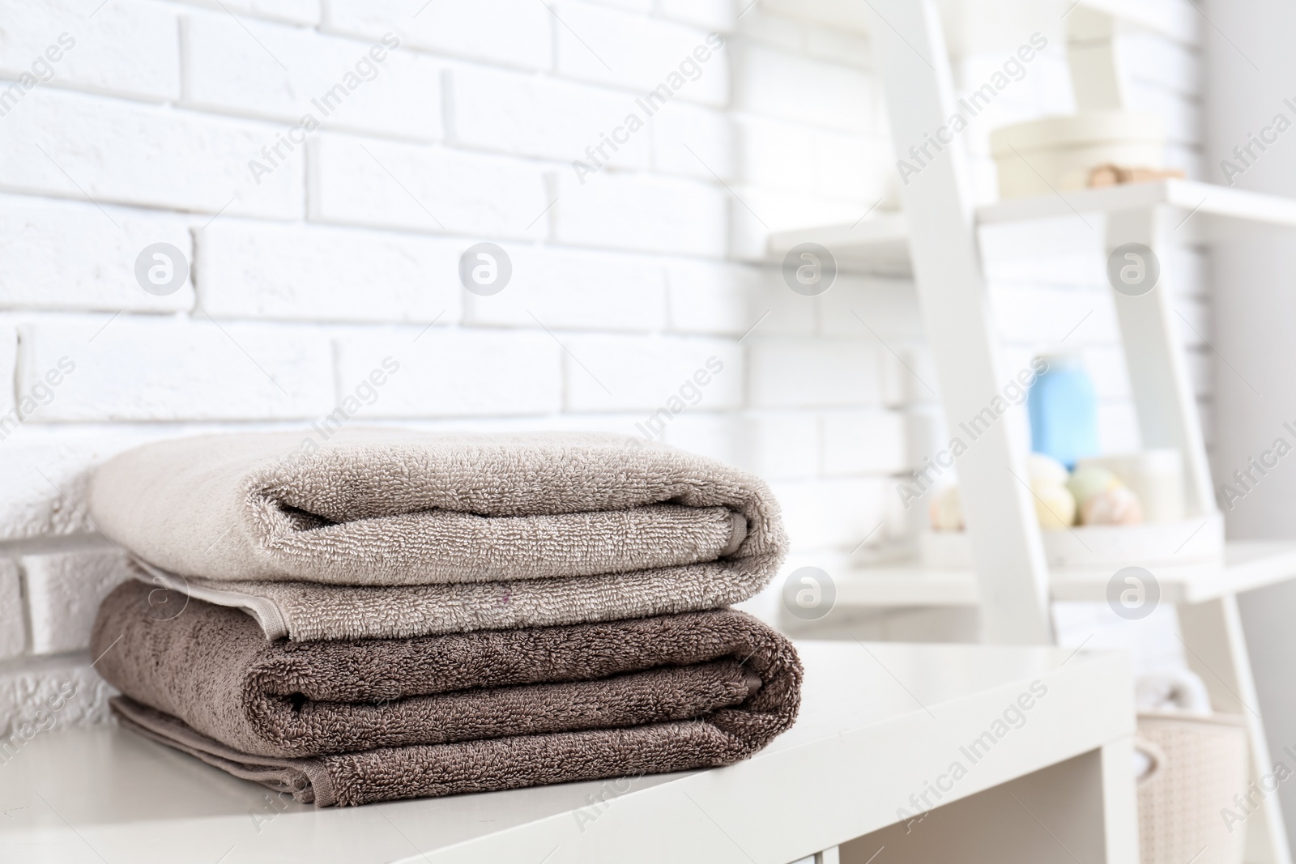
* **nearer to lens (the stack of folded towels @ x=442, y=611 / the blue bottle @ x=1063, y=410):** The stack of folded towels.
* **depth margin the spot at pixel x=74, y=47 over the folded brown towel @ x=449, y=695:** 241 mm.
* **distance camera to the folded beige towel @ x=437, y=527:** 984 mm.
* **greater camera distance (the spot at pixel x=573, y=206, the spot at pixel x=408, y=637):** The spot at pixel x=573, y=206.
